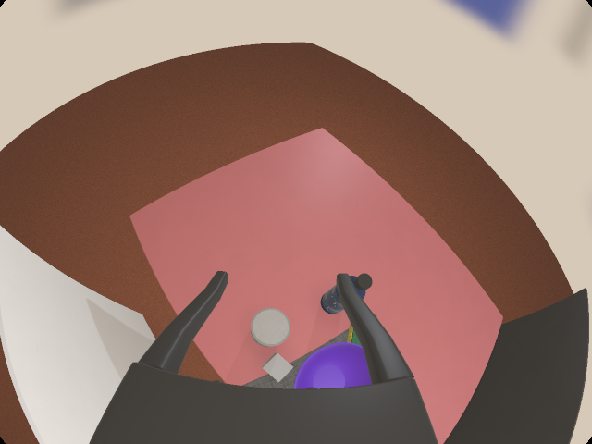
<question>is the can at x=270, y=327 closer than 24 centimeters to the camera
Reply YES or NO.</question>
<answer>NO</answer>
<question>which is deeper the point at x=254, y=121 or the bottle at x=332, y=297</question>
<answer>the point at x=254, y=121</answer>
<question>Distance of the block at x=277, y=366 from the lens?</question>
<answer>around 39.7 centimeters</answer>
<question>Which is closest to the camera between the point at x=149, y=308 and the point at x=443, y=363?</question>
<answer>the point at x=443, y=363</answer>
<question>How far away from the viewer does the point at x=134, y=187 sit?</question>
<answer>around 145.4 centimeters</answer>
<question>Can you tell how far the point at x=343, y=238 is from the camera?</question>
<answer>around 64.8 centimeters</answer>
